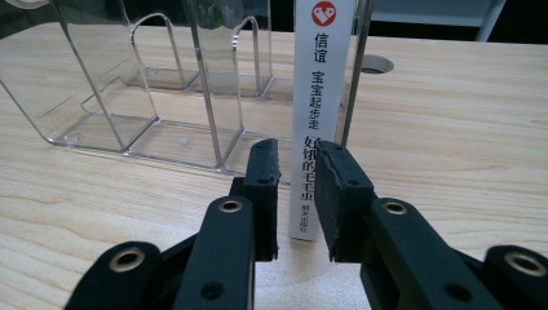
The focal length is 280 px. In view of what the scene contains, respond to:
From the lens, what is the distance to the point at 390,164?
20.4cm

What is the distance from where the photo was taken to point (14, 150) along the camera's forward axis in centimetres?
23.3

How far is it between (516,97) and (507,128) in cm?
5.8

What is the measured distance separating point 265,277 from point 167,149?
13.1 cm

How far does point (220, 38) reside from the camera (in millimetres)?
165

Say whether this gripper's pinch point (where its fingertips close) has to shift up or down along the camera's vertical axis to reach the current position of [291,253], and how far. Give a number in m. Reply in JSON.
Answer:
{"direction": "down", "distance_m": 0.049}

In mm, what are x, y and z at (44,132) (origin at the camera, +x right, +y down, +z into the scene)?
(-189, -18, 230)

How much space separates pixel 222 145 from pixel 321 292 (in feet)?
0.353

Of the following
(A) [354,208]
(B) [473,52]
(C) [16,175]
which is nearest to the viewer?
(A) [354,208]

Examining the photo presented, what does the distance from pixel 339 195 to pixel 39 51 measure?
0.259 m

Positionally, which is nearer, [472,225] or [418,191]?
[472,225]

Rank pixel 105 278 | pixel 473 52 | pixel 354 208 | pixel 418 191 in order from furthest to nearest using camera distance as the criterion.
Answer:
pixel 473 52 → pixel 418 191 → pixel 354 208 → pixel 105 278

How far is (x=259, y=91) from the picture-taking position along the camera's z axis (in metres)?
0.276

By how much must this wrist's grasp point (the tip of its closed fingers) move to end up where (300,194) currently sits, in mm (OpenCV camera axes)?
(4, 12, 19)

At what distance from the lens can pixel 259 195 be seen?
0.251ft

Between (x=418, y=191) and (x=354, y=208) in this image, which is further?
(x=418, y=191)

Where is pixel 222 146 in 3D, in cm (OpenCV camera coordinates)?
(-3.4, -0.6, 19.1)

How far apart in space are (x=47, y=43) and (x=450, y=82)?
366 mm

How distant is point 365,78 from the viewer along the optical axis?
30.0 centimetres

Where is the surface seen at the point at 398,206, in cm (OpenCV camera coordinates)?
(3.2, 1.3, 7.2)

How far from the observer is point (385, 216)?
2.67 inches

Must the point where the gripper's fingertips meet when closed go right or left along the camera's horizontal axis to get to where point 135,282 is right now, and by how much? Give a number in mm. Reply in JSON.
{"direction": "left", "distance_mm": 34}

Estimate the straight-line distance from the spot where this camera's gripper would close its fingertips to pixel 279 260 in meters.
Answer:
0.067

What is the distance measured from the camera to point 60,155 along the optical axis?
0.226 meters

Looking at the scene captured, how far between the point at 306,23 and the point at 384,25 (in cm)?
177.0

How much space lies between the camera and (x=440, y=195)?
0.598ft

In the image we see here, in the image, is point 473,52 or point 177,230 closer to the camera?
point 177,230
